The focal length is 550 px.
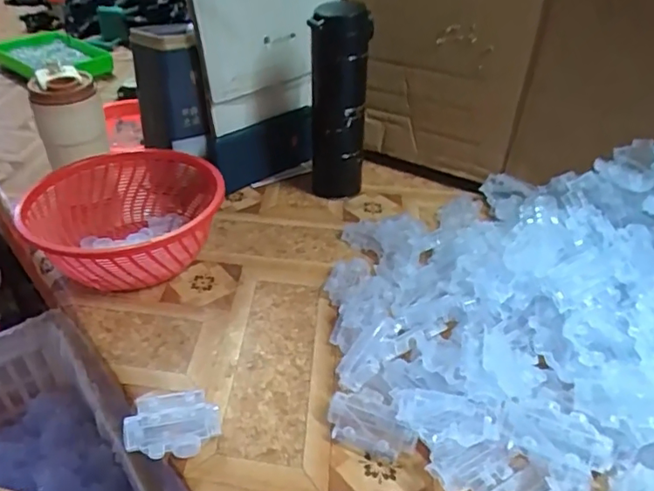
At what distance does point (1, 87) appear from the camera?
1078mm

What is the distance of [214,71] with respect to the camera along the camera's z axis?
85.5 cm

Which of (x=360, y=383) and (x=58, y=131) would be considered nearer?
(x=360, y=383)

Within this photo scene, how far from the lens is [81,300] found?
0.539m

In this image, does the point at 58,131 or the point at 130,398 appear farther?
the point at 58,131

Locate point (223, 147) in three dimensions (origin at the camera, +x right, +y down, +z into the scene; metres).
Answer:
(-0.131, -0.123, 0.679)

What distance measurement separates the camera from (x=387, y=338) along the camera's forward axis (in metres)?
0.455

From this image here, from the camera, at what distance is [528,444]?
380mm

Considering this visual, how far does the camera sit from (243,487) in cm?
38.5

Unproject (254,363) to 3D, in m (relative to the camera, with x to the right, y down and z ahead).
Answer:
(-0.064, 0.103, 0.477)

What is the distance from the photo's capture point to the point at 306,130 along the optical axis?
0.736 m

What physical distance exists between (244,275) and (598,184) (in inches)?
14.25

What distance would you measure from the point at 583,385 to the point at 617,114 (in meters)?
0.447

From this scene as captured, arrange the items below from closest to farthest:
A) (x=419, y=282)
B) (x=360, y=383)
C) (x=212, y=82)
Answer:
(x=360, y=383) < (x=419, y=282) < (x=212, y=82)

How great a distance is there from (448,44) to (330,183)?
21.3 centimetres

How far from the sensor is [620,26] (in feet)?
2.053

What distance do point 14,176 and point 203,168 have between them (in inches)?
13.48

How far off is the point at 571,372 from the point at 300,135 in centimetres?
45.5

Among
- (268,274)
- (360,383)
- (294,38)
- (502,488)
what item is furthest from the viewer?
(294,38)

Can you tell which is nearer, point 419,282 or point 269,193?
point 419,282

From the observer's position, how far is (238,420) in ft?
1.413

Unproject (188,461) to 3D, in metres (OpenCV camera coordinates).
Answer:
(-0.103, 0.159, 0.398)

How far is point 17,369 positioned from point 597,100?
3.260ft
